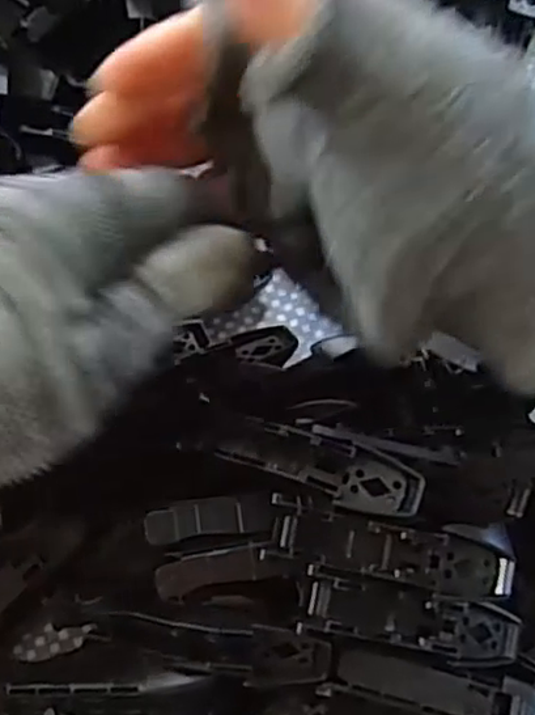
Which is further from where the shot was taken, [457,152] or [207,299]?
[207,299]

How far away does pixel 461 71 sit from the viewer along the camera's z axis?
18.6cm

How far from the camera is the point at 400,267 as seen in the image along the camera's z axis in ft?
0.679

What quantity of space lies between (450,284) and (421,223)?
20mm

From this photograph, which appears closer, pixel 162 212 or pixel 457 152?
pixel 457 152

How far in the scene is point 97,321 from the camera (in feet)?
0.635

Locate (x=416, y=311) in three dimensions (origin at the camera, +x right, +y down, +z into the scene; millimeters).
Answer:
(39, -12, 216)

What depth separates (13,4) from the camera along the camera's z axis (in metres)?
0.303

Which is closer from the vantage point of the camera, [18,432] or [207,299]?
[18,432]

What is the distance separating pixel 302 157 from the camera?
0.213 m

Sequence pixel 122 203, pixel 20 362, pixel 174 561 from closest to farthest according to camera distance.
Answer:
pixel 20 362, pixel 122 203, pixel 174 561

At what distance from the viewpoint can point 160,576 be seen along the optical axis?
0.218 meters

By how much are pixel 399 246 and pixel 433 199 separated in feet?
0.048

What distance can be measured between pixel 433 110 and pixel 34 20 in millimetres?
188

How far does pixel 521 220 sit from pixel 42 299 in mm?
112

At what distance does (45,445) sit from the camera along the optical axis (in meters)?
0.190

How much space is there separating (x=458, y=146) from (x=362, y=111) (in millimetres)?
22

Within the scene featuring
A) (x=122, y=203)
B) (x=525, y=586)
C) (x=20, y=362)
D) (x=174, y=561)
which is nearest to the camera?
(x=20, y=362)

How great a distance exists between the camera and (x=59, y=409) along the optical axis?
18.7 cm

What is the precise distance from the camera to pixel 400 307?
21.6 cm

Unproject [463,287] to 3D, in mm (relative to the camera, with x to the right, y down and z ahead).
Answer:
(49, -17, 210)

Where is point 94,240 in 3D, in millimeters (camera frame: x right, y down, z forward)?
(-41, -28, 194)

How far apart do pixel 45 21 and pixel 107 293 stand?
0.160 m
